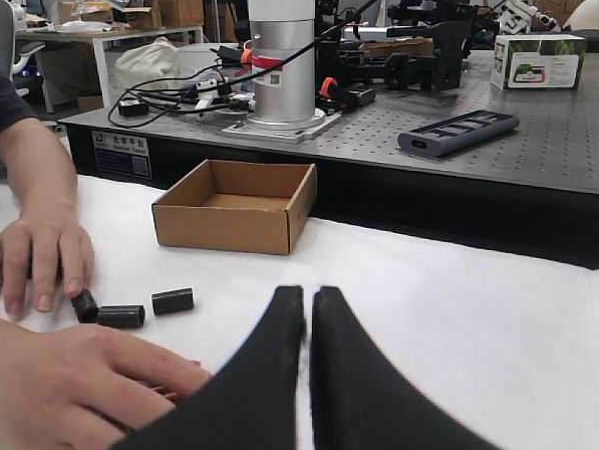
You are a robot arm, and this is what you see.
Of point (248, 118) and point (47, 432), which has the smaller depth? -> point (47, 432)
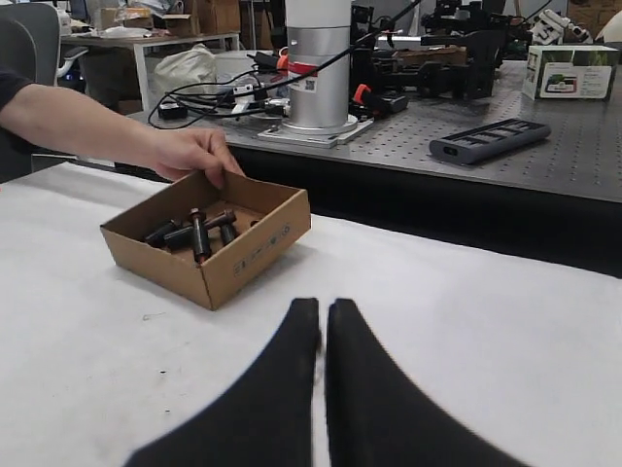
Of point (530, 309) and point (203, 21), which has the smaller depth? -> point (530, 309)
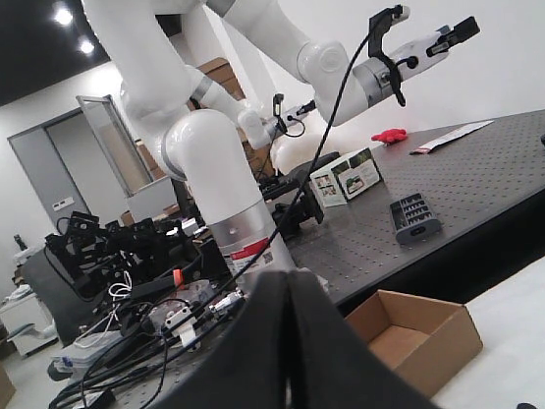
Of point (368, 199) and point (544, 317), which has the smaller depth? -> point (544, 317)
